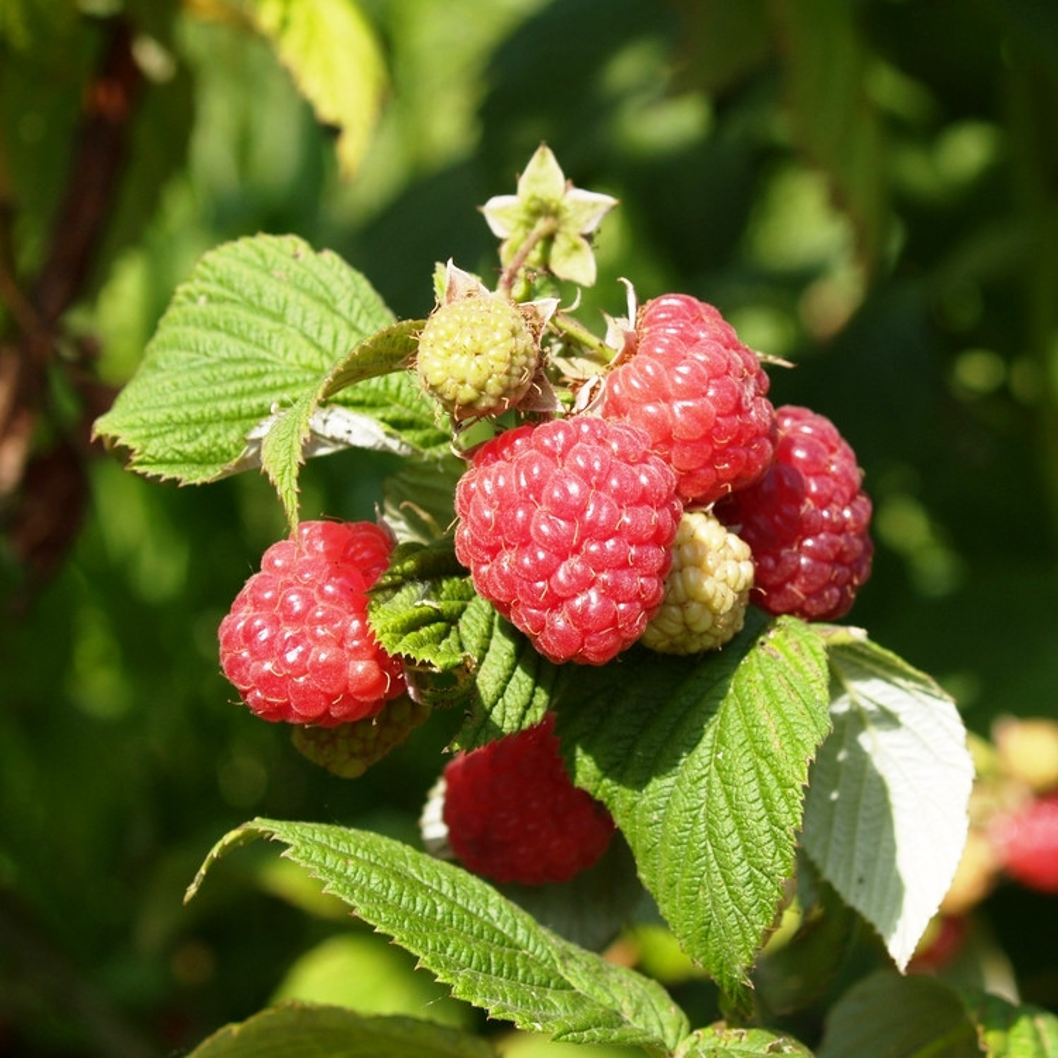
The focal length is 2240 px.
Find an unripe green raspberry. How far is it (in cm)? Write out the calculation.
Location: (701, 588)
Endpoints: (683, 653), (720, 522)
Apparent size = sqrt((720 - 683)^2 + (653 - 522)^2) = 136 px
Real size ≈ 1.2 cm
Distance = focal length * real size / apparent size = 2240 * 1.2 / 136 = 19.8 cm
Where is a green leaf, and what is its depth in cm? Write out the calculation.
Location: (707, 777)
Endpoints: (701, 659), (724, 989)
Apparent size = sqrt((724 - 701)^2 + (989 - 659)^2) = 331 px
Real size ≈ 2.9 cm
Distance = focal length * real size / apparent size = 2240 * 2.9 / 331 = 19.6 cm
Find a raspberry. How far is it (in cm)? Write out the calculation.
Location: (569, 533)
Endpoints: (543, 423), (603, 663)
Apparent size = sqrt((603 - 543)^2 + (663 - 423)^2) = 247 px
Real size ≈ 2.1 cm
Distance = focal length * real size / apparent size = 2240 * 2.1 / 247 = 19.0 cm
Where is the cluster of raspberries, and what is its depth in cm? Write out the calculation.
Location: (570, 555)
Endpoints: (265, 718), (801, 408)
Apparent size = sqrt((801 - 265)^2 + (718 - 408)^2) = 619 px
Real size ≈ 5.4 cm
Distance = focal length * real size / apparent size = 2240 * 5.4 / 619 = 19.5 cm
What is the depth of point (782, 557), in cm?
20.7
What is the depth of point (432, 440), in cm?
21.3
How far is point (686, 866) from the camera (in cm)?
19.5
